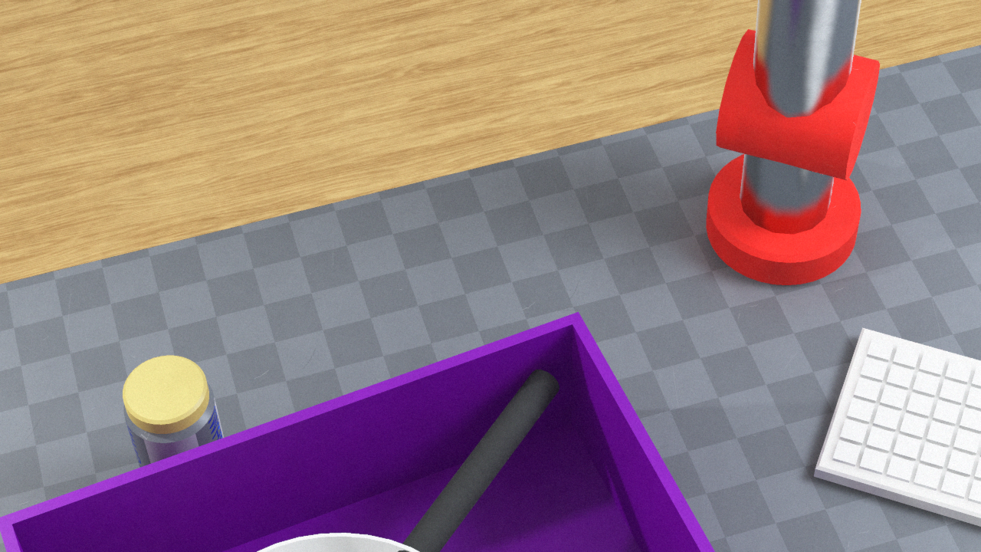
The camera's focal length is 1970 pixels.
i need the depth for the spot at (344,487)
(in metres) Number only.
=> 1.35
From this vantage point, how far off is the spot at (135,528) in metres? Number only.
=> 1.29
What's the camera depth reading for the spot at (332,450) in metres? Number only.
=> 1.31
